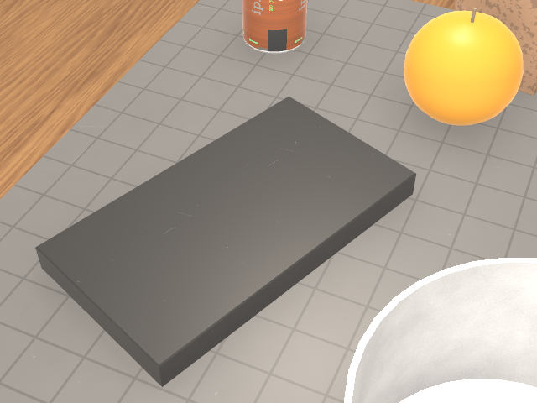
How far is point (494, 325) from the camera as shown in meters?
0.393

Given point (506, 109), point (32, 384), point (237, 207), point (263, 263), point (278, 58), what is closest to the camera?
point (32, 384)

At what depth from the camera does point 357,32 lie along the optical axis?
0.676 m

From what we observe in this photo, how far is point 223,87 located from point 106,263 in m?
0.209

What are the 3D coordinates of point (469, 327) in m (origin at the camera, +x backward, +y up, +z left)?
(-0.392, -0.063, -0.100)

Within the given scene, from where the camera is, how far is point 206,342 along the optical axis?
1.422 ft

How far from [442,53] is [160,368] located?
0.284m

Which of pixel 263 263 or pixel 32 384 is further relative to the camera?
pixel 263 263

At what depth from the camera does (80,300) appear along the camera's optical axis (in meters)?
0.457

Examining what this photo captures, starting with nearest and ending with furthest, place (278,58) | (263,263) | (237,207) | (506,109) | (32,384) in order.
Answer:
1. (32,384)
2. (263,263)
3. (237,207)
4. (506,109)
5. (278,58)

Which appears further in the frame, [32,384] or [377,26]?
[377,26]

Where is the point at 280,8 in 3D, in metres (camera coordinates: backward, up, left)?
(-0.619, 0.151, -0.010)

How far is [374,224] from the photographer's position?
1.679 ft

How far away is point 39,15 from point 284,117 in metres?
1.819

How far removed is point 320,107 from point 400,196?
0.116 metres

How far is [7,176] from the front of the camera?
5.645 feet

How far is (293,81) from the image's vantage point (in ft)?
2.051

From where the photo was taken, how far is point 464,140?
572 millimetres

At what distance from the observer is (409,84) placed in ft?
1.855

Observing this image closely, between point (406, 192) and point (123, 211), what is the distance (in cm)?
18.4

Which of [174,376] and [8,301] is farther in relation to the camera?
[8,301]

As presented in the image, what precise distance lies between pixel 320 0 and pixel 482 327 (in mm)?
407

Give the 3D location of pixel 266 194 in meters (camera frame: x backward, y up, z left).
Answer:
(-0.503, 0.005, 0.001)
